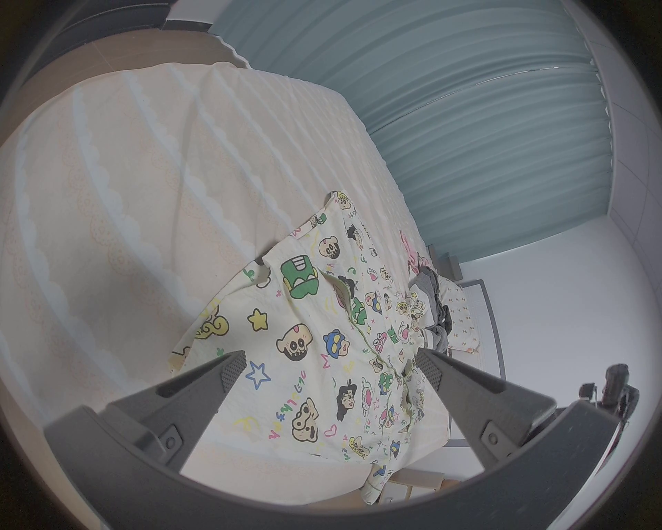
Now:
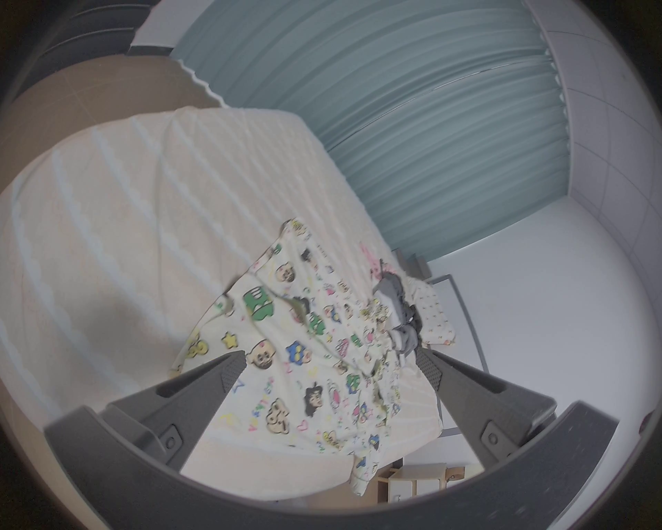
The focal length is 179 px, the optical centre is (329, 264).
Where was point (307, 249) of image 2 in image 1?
[353, 226]
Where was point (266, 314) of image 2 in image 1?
[307, 291]
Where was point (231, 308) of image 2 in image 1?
[266, 279]
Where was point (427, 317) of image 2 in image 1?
[453, 321]
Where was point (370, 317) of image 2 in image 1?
[406, 312]
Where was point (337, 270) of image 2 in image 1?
[380, 255]
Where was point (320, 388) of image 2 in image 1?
[354, 387]
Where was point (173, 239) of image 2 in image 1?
[201, 184]
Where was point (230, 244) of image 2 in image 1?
[270, 202]
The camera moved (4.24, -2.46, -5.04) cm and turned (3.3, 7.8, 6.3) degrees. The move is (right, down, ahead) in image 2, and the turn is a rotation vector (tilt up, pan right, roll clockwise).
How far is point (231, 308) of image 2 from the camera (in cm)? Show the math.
Match in image 1: (266, 279)
Lens distortion: too large to triangulate
Depth ≈ 21.0 cm
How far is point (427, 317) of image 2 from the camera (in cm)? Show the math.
Match in image 1: (453, 321)
Lens distortion: too large to triangulate
Depth ≈ 136.7 cm
